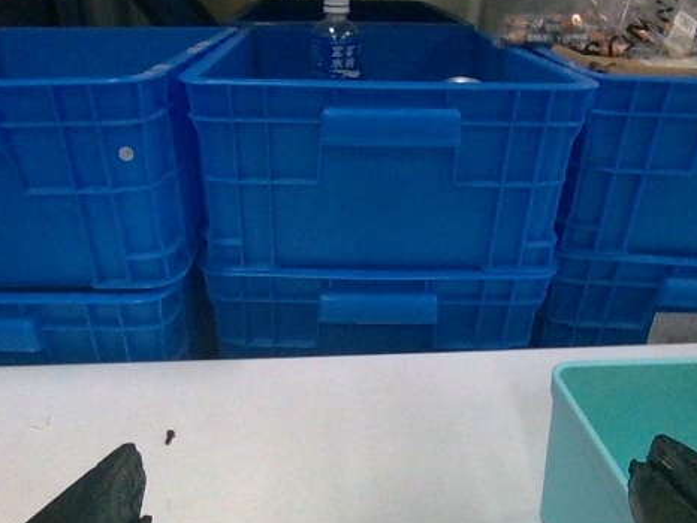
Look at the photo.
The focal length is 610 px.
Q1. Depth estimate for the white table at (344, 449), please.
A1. Roughly 41.3 cm

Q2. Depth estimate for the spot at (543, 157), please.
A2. Roughly 49.5 cm

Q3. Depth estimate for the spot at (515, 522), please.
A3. Roughly 35.4 cm

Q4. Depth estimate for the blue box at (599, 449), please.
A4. Roughly 25.6 cm

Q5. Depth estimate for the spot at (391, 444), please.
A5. Roughly 41.7 cm

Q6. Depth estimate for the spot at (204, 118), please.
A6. Roughly 47.0 cm

